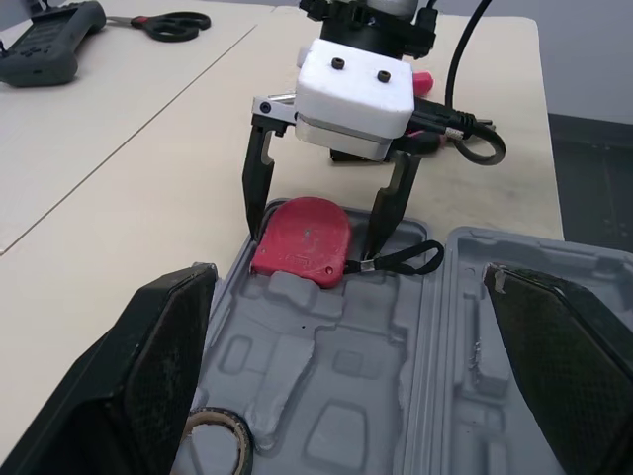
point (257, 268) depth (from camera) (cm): 24.3
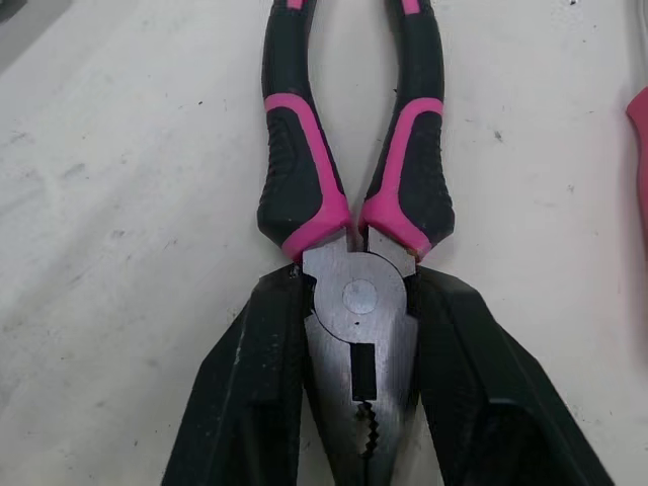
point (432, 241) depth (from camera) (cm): 9.4
